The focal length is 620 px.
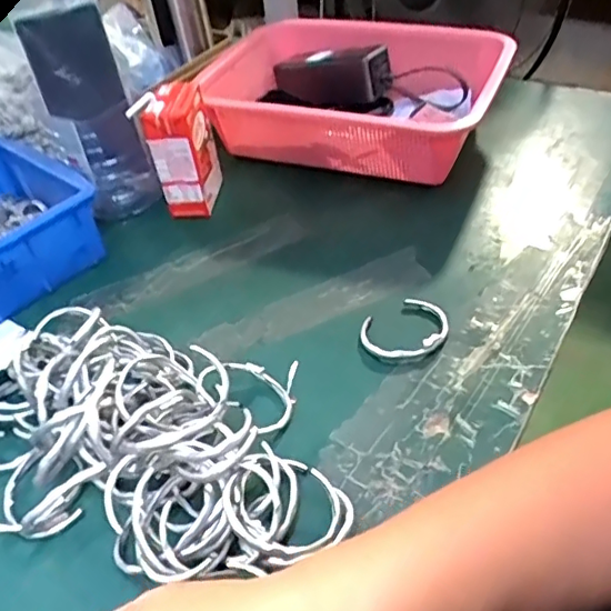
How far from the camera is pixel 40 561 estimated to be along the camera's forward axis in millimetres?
366

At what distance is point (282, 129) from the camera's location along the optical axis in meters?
0.59

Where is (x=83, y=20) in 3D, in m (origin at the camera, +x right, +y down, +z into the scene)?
(-0.194, -0.249, 0.545)

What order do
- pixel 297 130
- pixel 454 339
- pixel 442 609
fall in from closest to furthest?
pixel 442 609
pixel 454 339
pixel 297 130

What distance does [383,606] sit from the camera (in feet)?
0.85

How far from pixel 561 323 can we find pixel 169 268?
325 millimetres

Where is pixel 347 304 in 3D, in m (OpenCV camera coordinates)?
(0.033, 0.000, 0.498)

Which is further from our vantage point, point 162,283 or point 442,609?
point 162,283

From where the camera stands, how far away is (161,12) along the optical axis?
2.328 feet

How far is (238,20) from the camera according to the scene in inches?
76.79

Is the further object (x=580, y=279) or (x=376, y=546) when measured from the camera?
(x=580, y=279)

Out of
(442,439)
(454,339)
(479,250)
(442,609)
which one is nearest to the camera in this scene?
(442,609)

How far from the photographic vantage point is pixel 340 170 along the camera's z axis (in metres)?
0.61

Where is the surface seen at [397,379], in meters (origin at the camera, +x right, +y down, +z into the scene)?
(0.064, 0.052, 0.437)

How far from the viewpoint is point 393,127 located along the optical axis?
1.758 ft

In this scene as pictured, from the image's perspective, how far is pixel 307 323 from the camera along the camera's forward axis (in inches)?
19.05

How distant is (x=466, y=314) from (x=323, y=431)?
5.76 inches

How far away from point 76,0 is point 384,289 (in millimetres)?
365

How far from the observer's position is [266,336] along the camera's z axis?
0.48m

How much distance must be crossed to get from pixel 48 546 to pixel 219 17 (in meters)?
1.98

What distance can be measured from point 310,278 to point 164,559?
0.874ft

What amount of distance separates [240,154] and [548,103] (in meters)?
0.34

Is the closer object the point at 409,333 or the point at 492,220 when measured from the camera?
the point at 409,333
